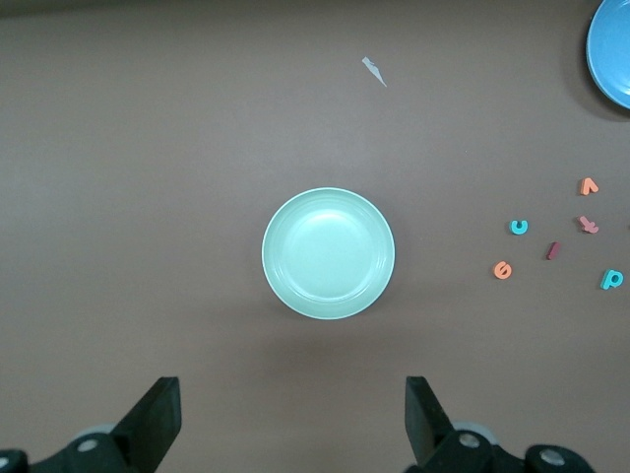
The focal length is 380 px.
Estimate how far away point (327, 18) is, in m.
0.57
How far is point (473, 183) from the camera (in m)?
0.58
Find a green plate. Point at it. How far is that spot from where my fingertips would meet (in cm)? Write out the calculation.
Where the fingertips would meet: pixel (294, 385), depth: about 16.4 cm
Green plate: pixel (328, 252), depth: about 58.3 cm
Ahead = object depth - fingertip depth = 58.3 - 16.4 = 41.9 cm
Right of the fingertips: about 2.6 cm
Down from the fingertips: about -4.4 cm
Distance = sqrt(ahead^2 + right^2 + down^2) = sqrt(41.9^2 + 2.6^2 + (-4.4)^2) = 42.2 cm
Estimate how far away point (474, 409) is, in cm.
60.3
